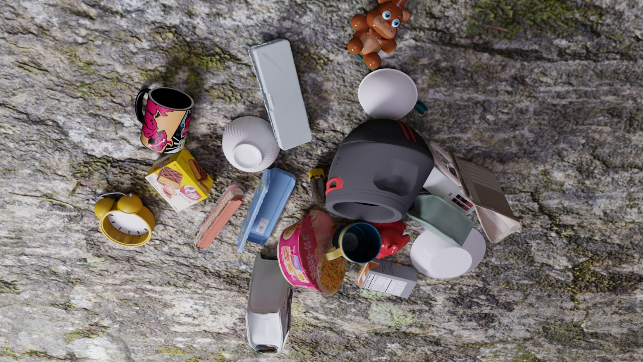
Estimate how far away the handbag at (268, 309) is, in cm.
105.6
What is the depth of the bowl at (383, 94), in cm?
84.4
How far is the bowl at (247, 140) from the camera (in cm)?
91.1
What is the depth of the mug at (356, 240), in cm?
96.4
